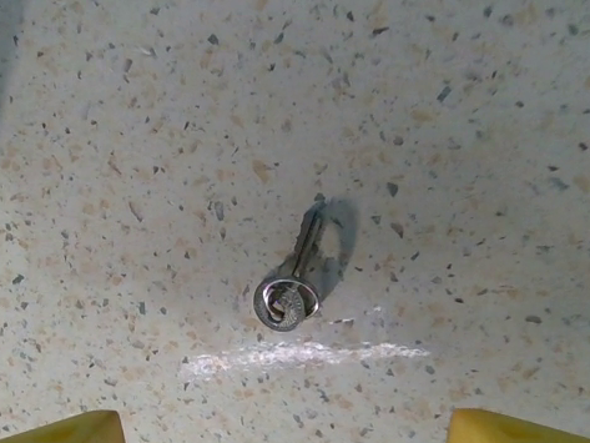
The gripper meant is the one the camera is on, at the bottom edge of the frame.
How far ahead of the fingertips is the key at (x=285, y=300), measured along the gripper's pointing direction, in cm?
4.4 centimeters

